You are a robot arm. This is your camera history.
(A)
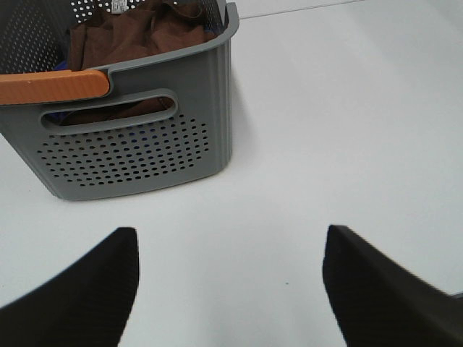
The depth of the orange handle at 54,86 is 28.5 centimetres.
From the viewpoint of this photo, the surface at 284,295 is 35.5 centimetres away.
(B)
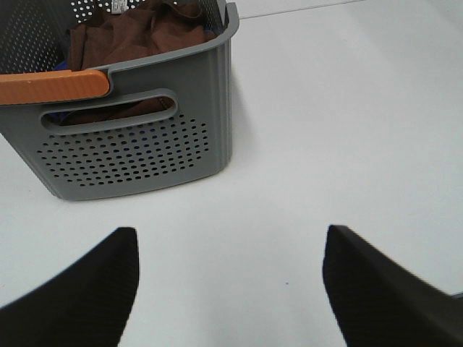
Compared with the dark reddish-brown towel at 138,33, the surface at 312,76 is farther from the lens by 10.7 centimetres.
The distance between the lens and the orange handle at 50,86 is 28.4 centimetres.
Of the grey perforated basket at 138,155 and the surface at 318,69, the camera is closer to the grey perforated basket at 138,155.
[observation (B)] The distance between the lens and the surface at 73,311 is 7.3 centimetres.
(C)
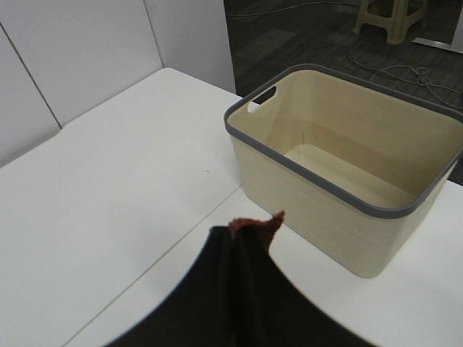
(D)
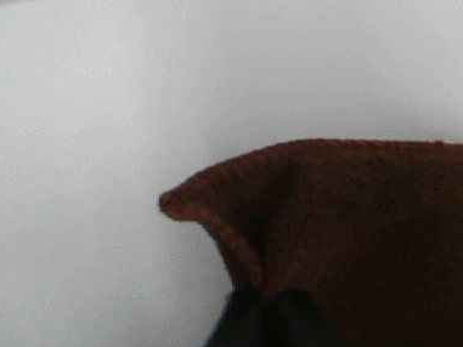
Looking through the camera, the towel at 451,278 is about 14.9 centimetres away.
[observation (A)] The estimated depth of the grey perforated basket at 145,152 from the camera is 37.7 centimetres.
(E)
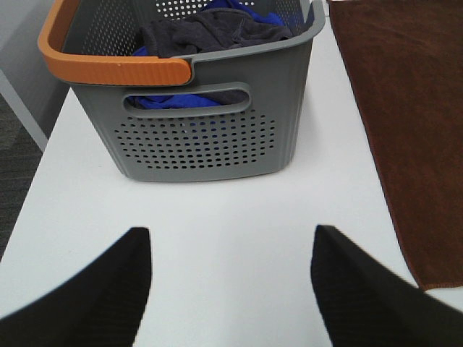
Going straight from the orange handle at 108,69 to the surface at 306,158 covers 27.0 centimetres.
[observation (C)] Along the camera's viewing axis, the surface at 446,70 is 228.2 centimetres out.
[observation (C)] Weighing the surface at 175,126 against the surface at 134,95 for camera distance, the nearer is the surface at 175,126.
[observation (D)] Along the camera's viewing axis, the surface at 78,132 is 17.0 centimetres out.
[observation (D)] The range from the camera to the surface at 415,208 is 15.2 centimetres.
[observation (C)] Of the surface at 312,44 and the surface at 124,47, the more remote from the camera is the surface at 312,44.
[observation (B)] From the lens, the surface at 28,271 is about 38.3 centimetres away.
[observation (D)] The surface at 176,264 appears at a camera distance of 15.9 centimetres.
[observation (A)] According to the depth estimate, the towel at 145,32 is 49.7 centimetres from the camera.
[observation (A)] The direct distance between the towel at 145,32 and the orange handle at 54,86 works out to 24.3 centimetres.
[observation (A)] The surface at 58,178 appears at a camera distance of 39.0 centimetres.
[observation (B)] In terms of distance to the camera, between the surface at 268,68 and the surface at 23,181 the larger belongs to the surface at 268,68.
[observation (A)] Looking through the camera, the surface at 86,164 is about 37.6 centimetres away.
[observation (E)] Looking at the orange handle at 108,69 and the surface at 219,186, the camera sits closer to the orange handle at 108,69.
